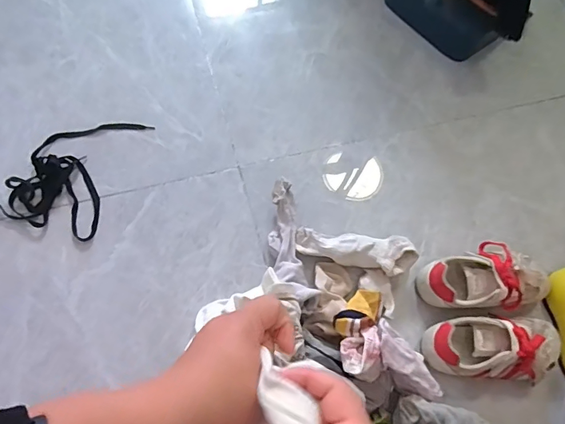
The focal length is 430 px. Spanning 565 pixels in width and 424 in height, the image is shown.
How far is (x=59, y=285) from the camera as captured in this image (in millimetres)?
664

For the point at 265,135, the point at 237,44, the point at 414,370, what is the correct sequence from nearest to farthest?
1. the point at 414,370
2. the point at 265,135
3. the point at 237,44

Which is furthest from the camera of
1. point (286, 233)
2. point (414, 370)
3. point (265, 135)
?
point (265, 135)

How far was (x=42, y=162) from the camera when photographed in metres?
0.727

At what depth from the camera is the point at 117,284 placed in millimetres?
682

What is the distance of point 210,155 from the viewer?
2.589 feet

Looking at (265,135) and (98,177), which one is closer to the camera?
(98,177)

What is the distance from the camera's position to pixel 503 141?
0.871 m

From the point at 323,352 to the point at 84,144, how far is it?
54.9cm

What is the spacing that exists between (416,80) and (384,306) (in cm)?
48.8

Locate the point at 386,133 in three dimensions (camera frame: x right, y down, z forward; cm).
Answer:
(19.7, -15.1, 84.5)

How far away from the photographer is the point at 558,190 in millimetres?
840

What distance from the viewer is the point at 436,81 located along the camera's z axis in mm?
910

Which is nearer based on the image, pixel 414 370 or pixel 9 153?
pixel 414 370

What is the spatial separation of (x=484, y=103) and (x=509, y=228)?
0.265 meters

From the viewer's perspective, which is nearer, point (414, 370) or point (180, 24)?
point (414, 370)

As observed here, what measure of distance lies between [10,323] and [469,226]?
2.581 feet

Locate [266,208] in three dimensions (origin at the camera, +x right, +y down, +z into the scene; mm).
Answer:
(-30, -6, 752)

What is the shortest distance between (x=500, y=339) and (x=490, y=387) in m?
0.098

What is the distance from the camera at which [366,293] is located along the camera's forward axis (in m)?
0.677

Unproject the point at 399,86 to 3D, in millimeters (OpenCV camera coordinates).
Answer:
(234, -253, 895)

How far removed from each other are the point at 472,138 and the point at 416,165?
137mm

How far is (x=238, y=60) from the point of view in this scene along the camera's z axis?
2.887ft
